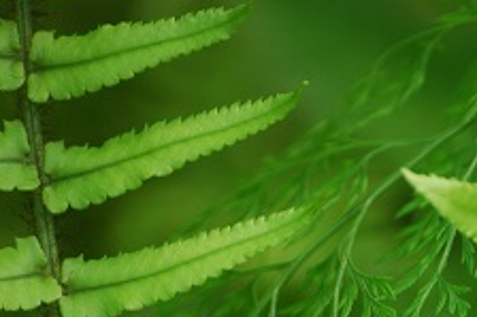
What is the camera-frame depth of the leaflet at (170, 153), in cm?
137.0
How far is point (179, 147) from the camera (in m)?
1.367
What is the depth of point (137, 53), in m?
1.414
